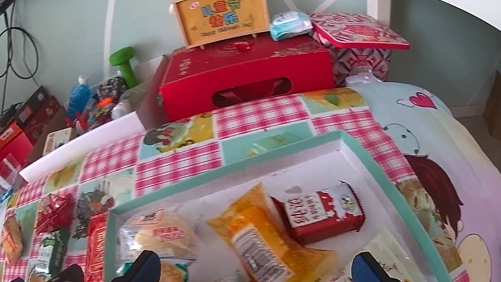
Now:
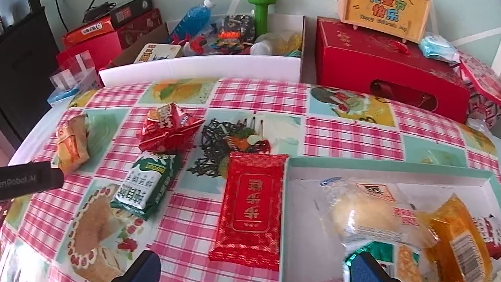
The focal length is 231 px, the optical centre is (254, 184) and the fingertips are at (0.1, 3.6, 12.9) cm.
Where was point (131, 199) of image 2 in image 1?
[42, 268]
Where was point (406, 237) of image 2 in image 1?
[171, 252]
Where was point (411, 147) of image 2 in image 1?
[232, 150]
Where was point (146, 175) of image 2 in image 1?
[46, 249]
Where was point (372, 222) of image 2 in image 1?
[146, 246]
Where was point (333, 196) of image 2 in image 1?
[121, 233]
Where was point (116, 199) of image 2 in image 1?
[36, 270]
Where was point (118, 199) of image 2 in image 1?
[37, 270]
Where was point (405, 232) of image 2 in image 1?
[169, 247]
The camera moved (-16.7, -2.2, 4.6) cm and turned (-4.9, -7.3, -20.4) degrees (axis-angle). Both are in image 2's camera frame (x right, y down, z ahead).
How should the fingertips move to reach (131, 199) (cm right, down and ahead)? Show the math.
Match in image 1: (42, 268)
Lens distortion: too large to triangulate
Depth ≈ 19.4 cm
Right of the camera ≈ -11.5 cm
Down from the camera ≈ 1.4 cm
From the fingertips = (right, down, depth) - fingertips = (-11.5, 1.4, 19.4) - (0.1, 3.6, 12.9) = (-11.6, -2.2, 6.5) cm
Between the fingers? no
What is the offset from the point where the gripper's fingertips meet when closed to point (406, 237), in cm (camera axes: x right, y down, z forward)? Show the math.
Match in image 1: (171, 252)
Lens distortion: too large to triangulate
Depth ≈ 13.9 cm
Right of the camera ≈ 11.1 cm
Down from the camera ≈ 3.9 cm
From the fingertips = (right, down, depth) - fingertips = (11.1, 3.9, 13.9) - (0.1, 3.6, 12.9) = (11.0, 0.3, 1.0) cm
Between the fingers? no
